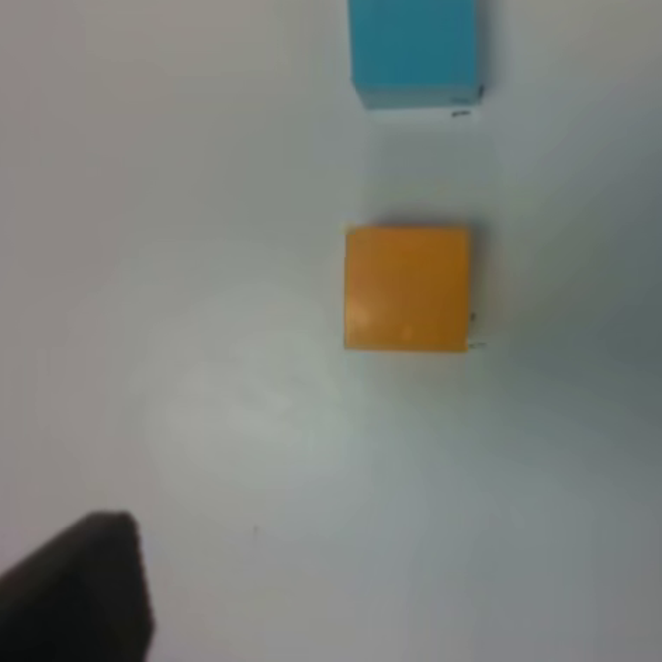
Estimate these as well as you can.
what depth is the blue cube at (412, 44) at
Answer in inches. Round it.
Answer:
11 in
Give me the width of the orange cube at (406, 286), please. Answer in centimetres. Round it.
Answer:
4 cm
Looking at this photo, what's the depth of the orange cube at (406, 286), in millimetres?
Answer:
283 mm
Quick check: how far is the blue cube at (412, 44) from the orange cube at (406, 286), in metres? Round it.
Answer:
0.08 m
